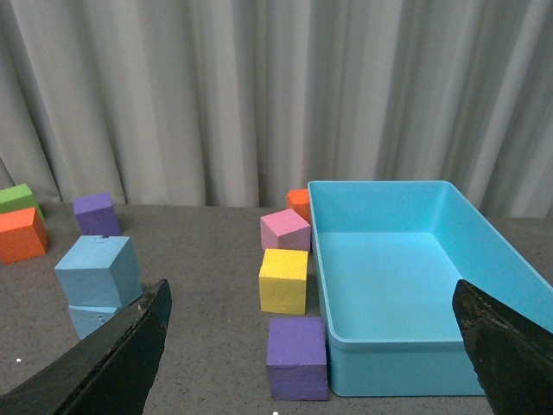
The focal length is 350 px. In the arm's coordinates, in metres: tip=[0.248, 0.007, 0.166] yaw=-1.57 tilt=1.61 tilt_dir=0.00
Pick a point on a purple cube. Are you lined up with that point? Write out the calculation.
Purple cube: at (296, 350)
Spot straight below the gripper: below the image
Error right in the image ≈ 0.006 m
Error up in the image ≈ 0.160 m
Image right, in the arm's axes = (cos(yaw), sin(yaw)) = (cos(-1.57), sin(-1.57)) = (0.001, -1.000)
Image up, in the arm's axes = (-sin(yaw), cos(yaw)) = (1.000, 0.001)
Move = error right × image right + error up × image up = 0.006 × (0.001, -1.000) + 0.160 × (1.000, 0.001) = (0.160, -0.006) m
New position = tip + move = (0.248, 0.007) + (0.160, -0.006) = (0.408, 0.001) m
Distance to move = √(0.160² + (-0.006)²) = 0.160 m
Lined up (within 0.02 m)? 0.160 ≥ 0.02, so no
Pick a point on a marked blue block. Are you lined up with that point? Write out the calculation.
Marked blue block: at (98, 271)
Spot straight below the gripper: below the image
Error right in the image ≈ -0.208 m
Error up in the image ≈ 0.222 m
Image right, in the arm's axes = (cos(yaw), sin(yaw)) = (cos(-1.57), sin(-1.57)) = (0.001, -1.000)
Image up, in the arm's axes = (-sin(yaw), cos(yaw)) = (1.000, 0.001)
Move = error right × image right + error up × image up = -0.208 × (0.001, -1.000) + 0.222 × (1.000, 0.001) = (0.222, 0.208) m
New position = tip + move = (0.248, 0.007) + (0.222, 0.208) = (0.470, 0.215) m
Distance to move = √(0.222² + 0.208²) = 0.304 m
Lined up (within 0.02 m)? 0.304 ≥ 0.02, so no
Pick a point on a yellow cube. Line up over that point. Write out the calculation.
Yellow cube: at (282, 272)
Spot straight below the gripper: below the image
Error right in the image ≈ -0.007 m
Error up in the image ≈ 0.271 m
Image right, in the arm's axes = (cos(yaw), sin(yaw)) = (cos(-1.57), sin(-1.57)) = (0.001, -1.000)
Image up, in the arm's axes = (-sin(yaw), cos(yaw)) = (1.000, 0.001)
Move = error right × image right + error up × image up = -0.007 × (0.001, -1.000) + 0.271 × (1.000, 0.001) = (0.271, 0.007) m
New position = tip + move = (0.248, 0.007) + (0.271, 0.007) = (0.519, 0.014) m
Distance to move = √(0.271² + 0.007²) = 0.271 m
Lined up already (within 0.02 m)? 0.271 ≥ 0.02, so no
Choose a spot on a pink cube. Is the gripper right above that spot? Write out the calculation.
Pink cube: at (285, 231)
Spot straight below the gripper: below the image
Error right in the image ≈ -0.002 m
Error up in the image ≈ 0.370 m
Image right, in the arm's axes = (cos(yaw), sin(yaw)) = (cos(-1.57), sin(-1.57)) = (0.001, -1.000)
Image up, in the arm's axes = (-sin(yaw), cos(yaw)) = (1.000, 0.001)
Move = error right × image right + error up × image up = -0.002 × (0.001, -1.000) + 0.370 × (1.000, 0.001) = (0.370, 0.002) m
New position = tip + move = (0.248, 0.007) + (0.370, 0.002) = (0.618, 0.009) m
Distance to move = √(0.370² + 0.002²) = 0.370 m
Lined up (within 0.02 m)? 0.370 ≥ 0.02, so no
